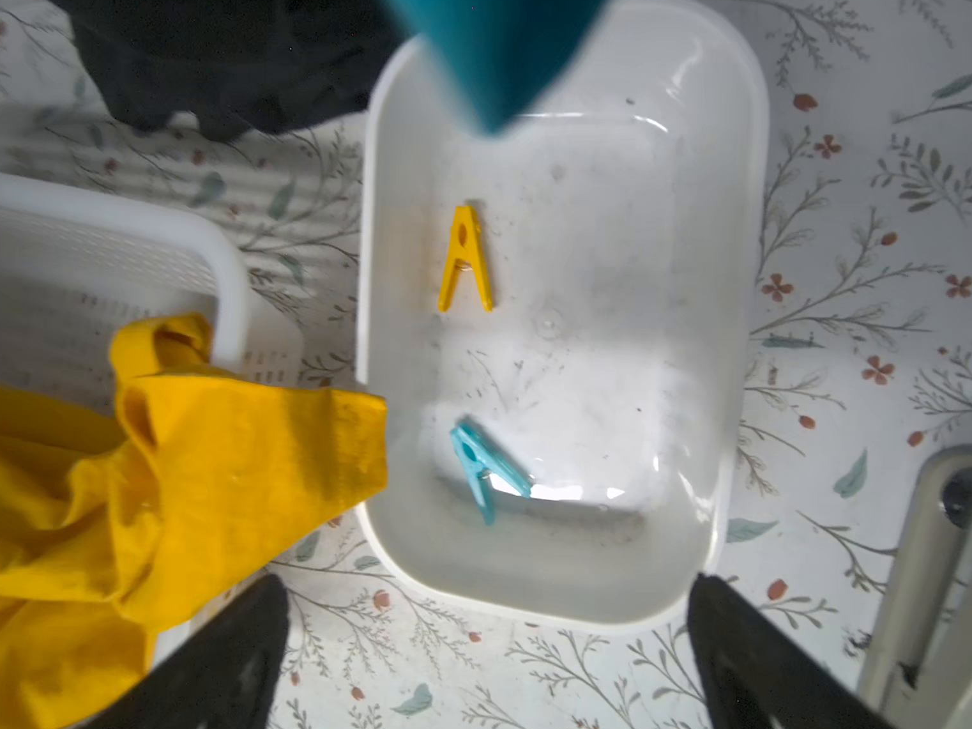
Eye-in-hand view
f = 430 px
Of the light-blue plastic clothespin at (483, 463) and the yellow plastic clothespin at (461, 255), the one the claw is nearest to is the light-blue plastic clothespin.
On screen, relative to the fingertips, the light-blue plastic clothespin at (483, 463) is higher.
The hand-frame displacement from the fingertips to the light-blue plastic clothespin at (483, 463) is 0.8 cm to the left, 7.5 cm down and 13.5 cm forward.
